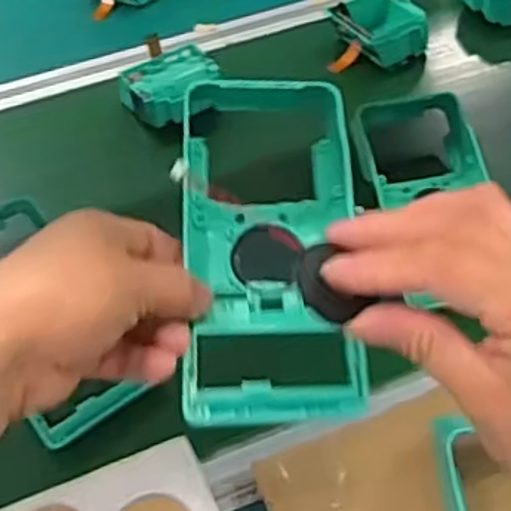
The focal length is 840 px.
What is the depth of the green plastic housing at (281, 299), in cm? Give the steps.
Opposite edges: (264, 80), (277, 425)
Physical size ~ 17.2 cm
Size in the image = sqrt((277 - 264)**2 + (425 - 80)**2) = 345 px
Depth = focal length * physical size / size in the image = 840 * 17.2 / 345 = 41.9 cm
